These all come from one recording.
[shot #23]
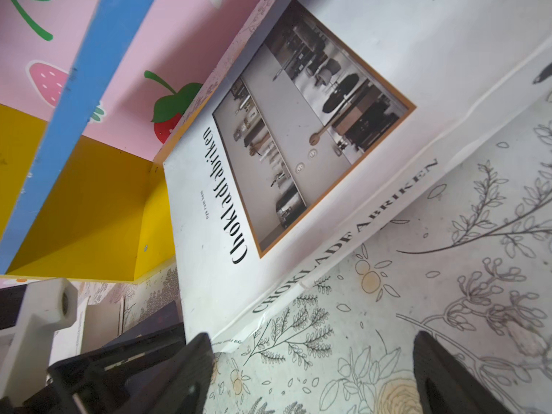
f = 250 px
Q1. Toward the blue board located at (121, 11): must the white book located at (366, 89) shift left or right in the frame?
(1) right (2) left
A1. (2)

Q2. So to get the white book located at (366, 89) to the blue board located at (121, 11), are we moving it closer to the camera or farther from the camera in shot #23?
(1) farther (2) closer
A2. (2)

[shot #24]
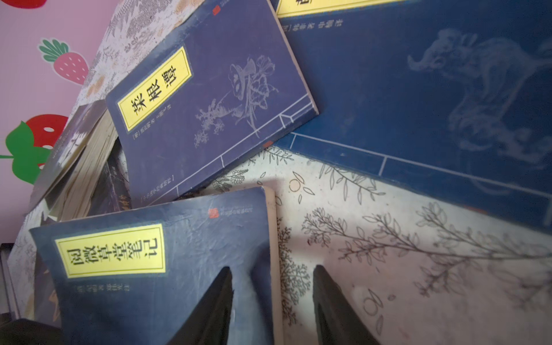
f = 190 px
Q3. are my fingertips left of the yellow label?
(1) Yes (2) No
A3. (2)

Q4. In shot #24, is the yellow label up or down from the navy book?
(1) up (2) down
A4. (2)

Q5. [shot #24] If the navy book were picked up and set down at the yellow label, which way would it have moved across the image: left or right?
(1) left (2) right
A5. (1)

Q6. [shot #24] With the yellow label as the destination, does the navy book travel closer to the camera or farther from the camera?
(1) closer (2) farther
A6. (2)

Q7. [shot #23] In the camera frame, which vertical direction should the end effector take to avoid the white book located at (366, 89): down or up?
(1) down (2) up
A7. (1)

